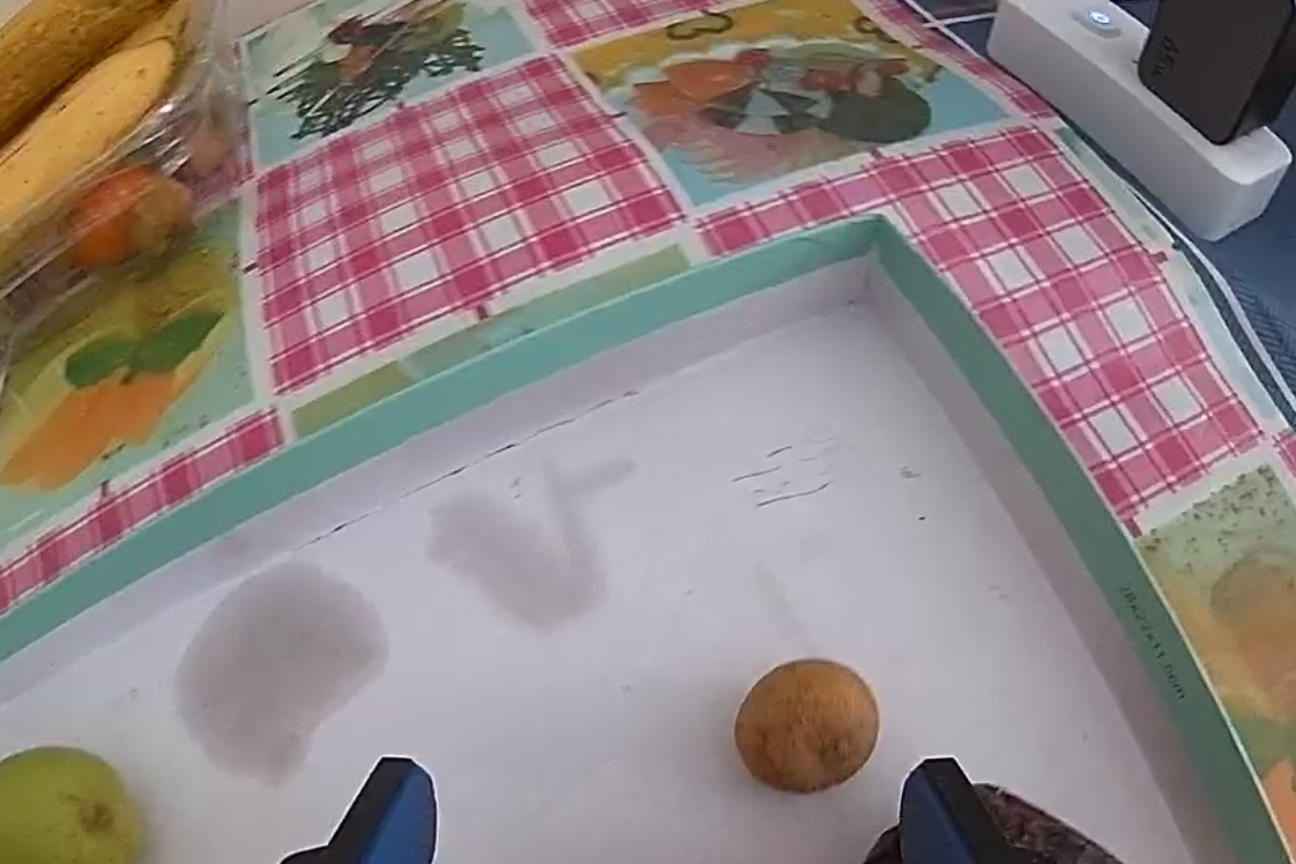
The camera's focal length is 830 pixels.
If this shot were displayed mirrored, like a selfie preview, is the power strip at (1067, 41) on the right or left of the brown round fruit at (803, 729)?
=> left
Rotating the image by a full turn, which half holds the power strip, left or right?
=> right
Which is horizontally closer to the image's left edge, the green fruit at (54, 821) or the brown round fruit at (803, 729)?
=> the green fruit
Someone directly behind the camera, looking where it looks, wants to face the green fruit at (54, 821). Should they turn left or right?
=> left
